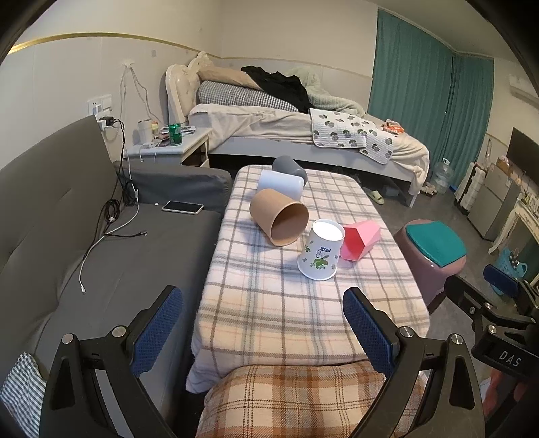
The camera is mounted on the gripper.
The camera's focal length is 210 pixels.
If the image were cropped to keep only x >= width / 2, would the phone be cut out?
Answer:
yes
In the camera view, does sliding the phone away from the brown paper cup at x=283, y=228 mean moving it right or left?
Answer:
left
